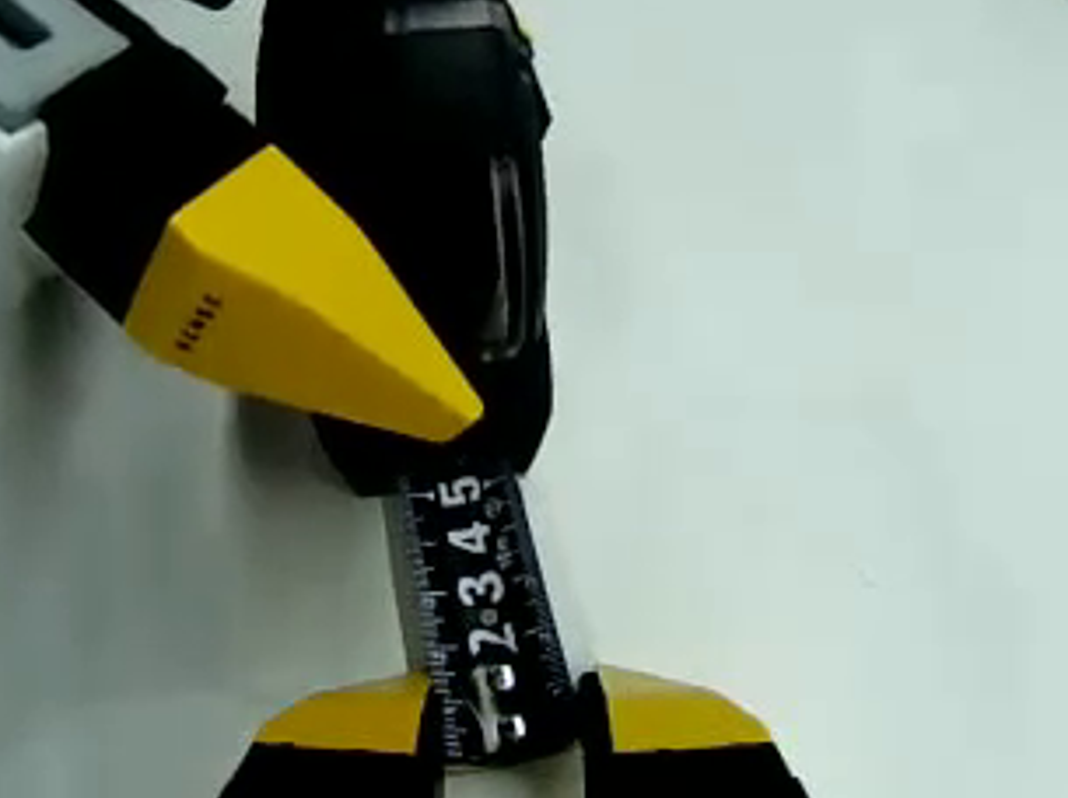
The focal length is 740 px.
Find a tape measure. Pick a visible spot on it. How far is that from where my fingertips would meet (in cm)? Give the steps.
Where the fingertips would meet: pixel (516, 667), depth: about 12.5 cm
Tape measure: pixel (488, 642), depth: about 11.8 cm
Forward = object depth - fingertip depth = 11.8 - 12.5 = -0.7 cm
Right of the fingertips: about -0.5 cm
Down from the fingertips: about -0.9 cm
Total distance = sqrt(forward^2 + right^2 + down^2) = sqrt((-0.7)^2 + (-0.5)^2 + (-0.9)^2) = 1.2 cm
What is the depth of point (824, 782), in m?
0.108
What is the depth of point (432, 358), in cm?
10.4
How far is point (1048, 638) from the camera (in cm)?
11.8
